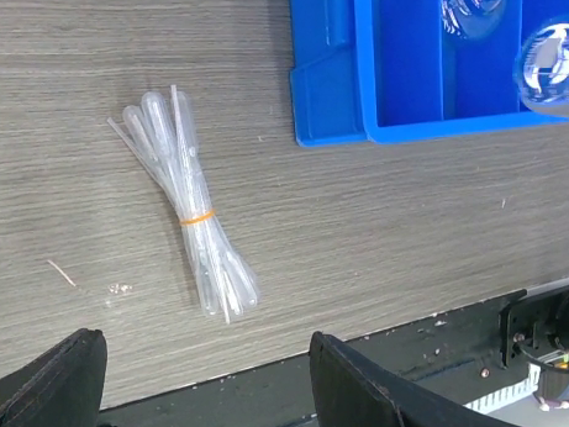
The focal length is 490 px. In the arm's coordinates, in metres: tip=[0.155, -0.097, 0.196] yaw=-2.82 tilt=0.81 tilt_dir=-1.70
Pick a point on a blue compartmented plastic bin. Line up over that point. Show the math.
Blue compartmented plastic bin: pixel (359, 43)
Spot straight below the gripper: (90, 262)
Offset right in the picture ~ 0.143 m
Offset up in the picture ~ 0.131 m
Picture right, in the arm's axes = (cos(yaw), sin(yaw)) = (cos(-2.82), sin(-2.82)) = (-0.949, -0.316)
Picture up, in the arm's axes = (-sin(yaw), cos(yaw)) = (0.316, -0.949)
Move = offset right * picture right + offset up * picture up = 0.143 * (-0.949, -0.316) + 0.131 * (0.316, -0.949) = (-0.094, -0.170) m
Goal = tip + move = (0.155, -0.097) + (-0.094, -0.170) = (0.061, -0.267) m
Length of the move = sqrt((-0.094)**2 + (-0.170)**2) = 0.194 m
Lined up before moving (within 0.02 m)? 0.194 >= 0.02, so no
